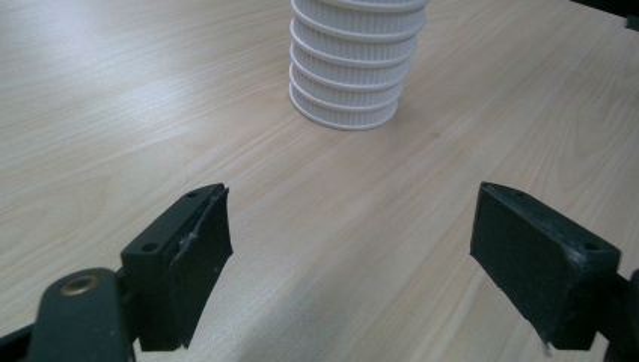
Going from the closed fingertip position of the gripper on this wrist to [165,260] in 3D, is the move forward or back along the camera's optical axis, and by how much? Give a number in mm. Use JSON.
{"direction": "back", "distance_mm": 48}

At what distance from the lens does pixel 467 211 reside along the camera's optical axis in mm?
177

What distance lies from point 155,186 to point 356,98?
122mm

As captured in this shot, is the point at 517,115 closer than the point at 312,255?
No

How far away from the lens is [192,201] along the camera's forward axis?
8.4 centimetres

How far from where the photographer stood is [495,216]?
0.08 metres

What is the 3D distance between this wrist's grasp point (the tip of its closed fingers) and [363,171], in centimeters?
8.0

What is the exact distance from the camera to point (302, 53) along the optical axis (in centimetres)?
19.0

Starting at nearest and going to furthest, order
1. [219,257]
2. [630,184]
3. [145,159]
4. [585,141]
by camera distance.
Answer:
[219,257] < [145,159] < [630,184] < [585,141]

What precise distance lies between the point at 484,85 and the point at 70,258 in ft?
0.98

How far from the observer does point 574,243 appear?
0.06m

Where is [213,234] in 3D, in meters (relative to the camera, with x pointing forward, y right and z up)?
(0.086, -0.028, -0.014)

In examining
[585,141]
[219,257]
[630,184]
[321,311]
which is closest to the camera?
[219,257]

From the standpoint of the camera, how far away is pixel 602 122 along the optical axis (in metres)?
0.25

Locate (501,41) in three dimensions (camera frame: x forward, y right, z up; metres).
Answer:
(0.333, 0.188, 0.143)

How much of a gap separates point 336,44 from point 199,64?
0.13 meters

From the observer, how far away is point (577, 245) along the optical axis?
6.1 centimetres

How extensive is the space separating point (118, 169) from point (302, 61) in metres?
0.12

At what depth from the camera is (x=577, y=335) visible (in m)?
0.06

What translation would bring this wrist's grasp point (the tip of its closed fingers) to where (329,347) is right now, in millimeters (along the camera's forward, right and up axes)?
(14, -6, -58)

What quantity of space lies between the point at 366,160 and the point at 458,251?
0.07m

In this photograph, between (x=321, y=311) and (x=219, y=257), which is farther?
(x=321, y=311)

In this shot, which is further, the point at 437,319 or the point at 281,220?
the point at 281,220

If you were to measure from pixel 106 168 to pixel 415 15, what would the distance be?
183mm

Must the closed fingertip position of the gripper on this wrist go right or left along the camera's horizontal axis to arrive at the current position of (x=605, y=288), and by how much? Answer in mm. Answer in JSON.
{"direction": "right", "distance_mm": 42}

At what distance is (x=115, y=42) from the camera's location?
0.847ft

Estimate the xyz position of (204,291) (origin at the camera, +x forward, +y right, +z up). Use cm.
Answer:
(8.0, -2.8, -2.8)
